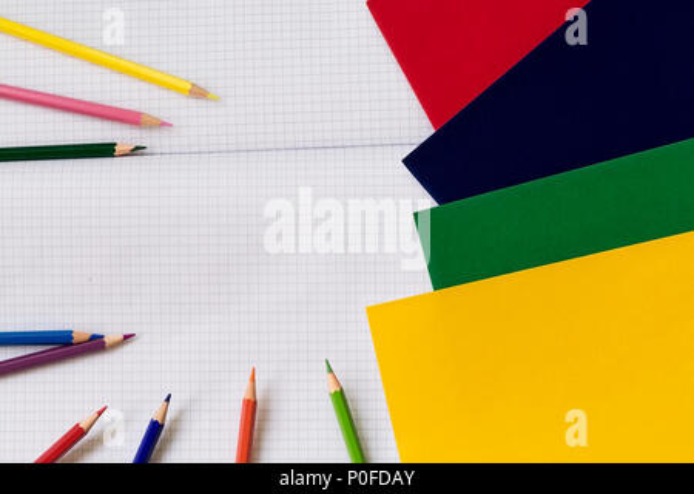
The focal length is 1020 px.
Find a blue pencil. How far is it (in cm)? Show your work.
Location: (153, 433)
Opposite edges: (139, 462), (170, 395)
Span in the image = sqrt((170 - 139)^2 + (462 - 395)^2) = 74 px
True span ≈ 3.7 cm
Distance = focal length * true span / span in the image = 1020 * 3.7 / 74 = 51.0 cm
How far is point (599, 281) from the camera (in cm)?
48.9
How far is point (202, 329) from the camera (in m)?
0.53
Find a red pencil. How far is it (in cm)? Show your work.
Location: (247, 422)
Opposite edges: (242, 462), (253, 368)
Span in the image = sqrt((253 - 242)^2 + (462 - 368)^2) = 95 px
True span ≈ 4.8 cm
Distance = focal length * true span / span in the image = 1020 * 4.8 / 95 = 51.5 cm
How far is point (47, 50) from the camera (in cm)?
55.0
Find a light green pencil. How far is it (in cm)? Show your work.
Location: (344, 417)
Opposite edges: (326, 360), (358, 462)
Span in the image = sqrt((358 - 326)^2 + (462 - 360)^2) = 107 px
True span ≈ 5.4 cm
Distance = focal length * true span / span in the image = 1020 * 5.4 / 107 = 51.5 cm
